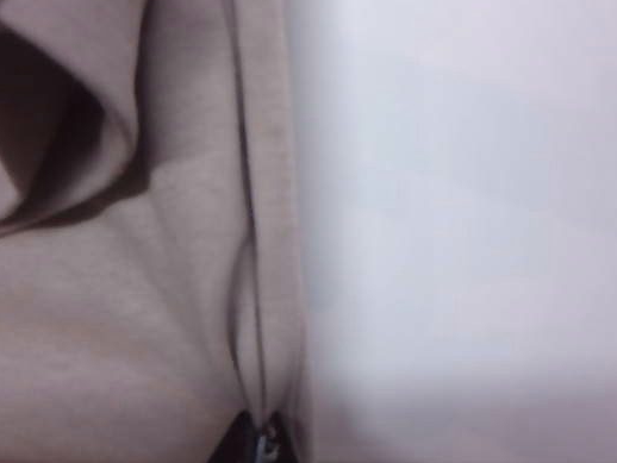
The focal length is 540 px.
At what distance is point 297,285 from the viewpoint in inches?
4.77

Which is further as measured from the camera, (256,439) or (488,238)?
(488,238)

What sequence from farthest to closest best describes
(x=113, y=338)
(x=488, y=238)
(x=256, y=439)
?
(x=113, y=338), (x=488, y=238), (x=256, y=439)

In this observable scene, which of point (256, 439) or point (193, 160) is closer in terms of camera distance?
point (256, 439)

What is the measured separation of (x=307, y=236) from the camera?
0.123m

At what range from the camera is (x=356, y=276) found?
121mm

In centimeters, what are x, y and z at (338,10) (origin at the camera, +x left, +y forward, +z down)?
(-0.6, 11.1, -4.6)

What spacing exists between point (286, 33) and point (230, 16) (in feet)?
0.046

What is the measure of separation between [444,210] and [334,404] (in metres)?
0.053

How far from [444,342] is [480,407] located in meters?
0.016

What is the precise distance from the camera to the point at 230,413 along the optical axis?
0.126 m

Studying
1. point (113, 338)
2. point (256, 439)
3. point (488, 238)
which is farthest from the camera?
point (113, 338)

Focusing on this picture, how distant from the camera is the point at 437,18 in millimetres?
106

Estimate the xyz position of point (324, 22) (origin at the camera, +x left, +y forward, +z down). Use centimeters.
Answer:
(-0.3, 11.3, -4.4)

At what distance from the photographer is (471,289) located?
0.374 feet

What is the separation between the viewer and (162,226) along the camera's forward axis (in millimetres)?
128

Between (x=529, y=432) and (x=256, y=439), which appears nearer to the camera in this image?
(x=256, y=439)

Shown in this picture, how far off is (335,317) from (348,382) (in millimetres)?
16

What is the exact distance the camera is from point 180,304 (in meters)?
0.128

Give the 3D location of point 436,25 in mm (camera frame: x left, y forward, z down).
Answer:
(-25, 106, -41)

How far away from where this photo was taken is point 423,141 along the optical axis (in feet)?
0.365

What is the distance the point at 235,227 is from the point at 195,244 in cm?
1.0

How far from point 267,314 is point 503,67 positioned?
7.1 cm
